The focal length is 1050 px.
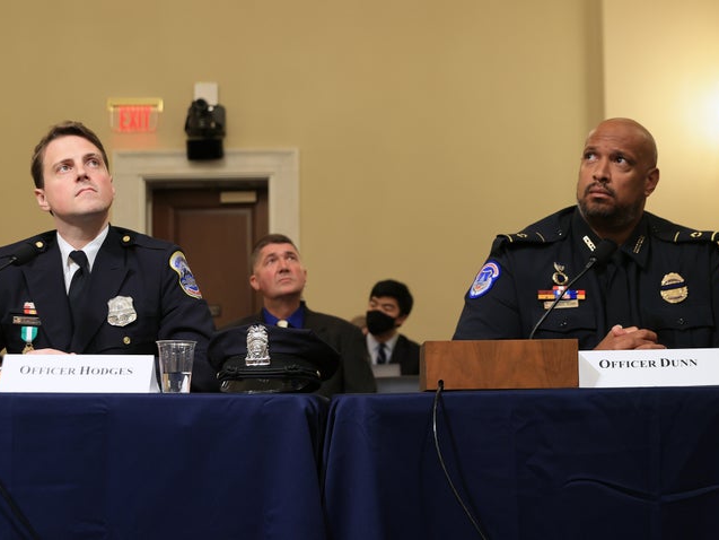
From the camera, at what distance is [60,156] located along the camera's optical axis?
8.88 feet

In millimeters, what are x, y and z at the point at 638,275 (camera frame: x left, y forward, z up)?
(-744, 2807, -14)

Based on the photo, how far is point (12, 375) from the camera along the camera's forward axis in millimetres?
1848

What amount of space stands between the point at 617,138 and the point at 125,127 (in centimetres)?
385

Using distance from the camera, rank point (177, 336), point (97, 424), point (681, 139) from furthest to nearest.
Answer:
point (681, 139) → point (177, 336) → point (97, 424)

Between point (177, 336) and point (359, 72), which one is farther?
point (359, 72)

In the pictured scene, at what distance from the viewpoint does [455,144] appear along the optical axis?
615 centimetres

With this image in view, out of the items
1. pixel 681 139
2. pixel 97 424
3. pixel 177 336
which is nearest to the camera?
pixel 97 424

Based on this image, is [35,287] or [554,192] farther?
[554,192]

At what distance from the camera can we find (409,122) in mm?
6161

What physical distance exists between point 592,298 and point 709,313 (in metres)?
0.30

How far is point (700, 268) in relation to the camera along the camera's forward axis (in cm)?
281

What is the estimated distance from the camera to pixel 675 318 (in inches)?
107

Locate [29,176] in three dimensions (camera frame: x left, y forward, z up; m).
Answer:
(1.91, 6.06, 0.54)

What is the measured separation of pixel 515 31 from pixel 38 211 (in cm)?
300

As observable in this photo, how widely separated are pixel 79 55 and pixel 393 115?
1894mm

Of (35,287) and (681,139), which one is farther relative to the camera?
(681,139)

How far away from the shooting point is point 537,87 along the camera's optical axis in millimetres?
6163

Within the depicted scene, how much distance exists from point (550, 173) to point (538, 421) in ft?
14.7

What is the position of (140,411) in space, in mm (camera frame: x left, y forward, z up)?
(360, 1720, -233)

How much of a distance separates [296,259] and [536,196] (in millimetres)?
2312

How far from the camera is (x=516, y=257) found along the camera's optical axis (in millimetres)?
2852

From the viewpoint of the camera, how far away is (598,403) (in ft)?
5.88
